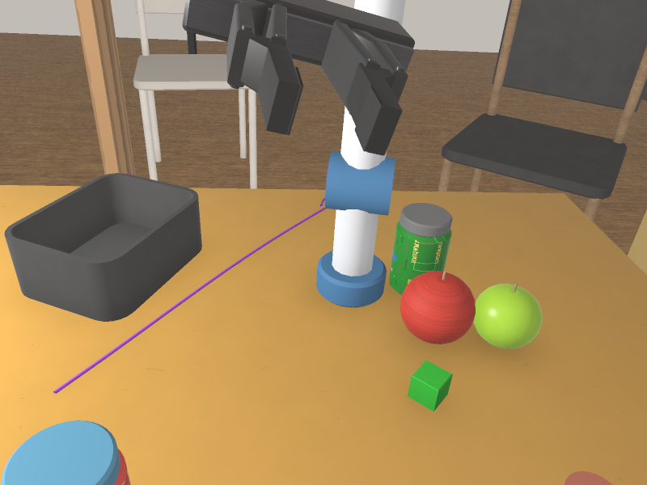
What depth would a depth sensor at the camera report for the block located at column 429, row 385?
Roughly 0.487m.
For this image, determine the depth of the jar located at column 420, row 243.
The camera is 0.595m from the jar located at column 420, row 243.
the camera and the bin located at column 103, row 234 less than 0.5m apart? Return a boolean.
false
Find the depth of the point at column 243, row 170.
I'd estimate 2.358m.
Can you tell me whether the point at column 101, row 287 or the point at column 624, row 471 is closer to the camera?
The point at column 624, row 471, it seems.
Between the point at column 601, row 315 and the point at column 228, row 373, which is at greater depth?
That's the point at column 601, row 315.
From the jar located at column 420, row 243, how far is the block located at column 429, row 385?
About 0.168m.
Guess how far the point at column 137, row 189 is from the lens.
The depth is 0.716m.
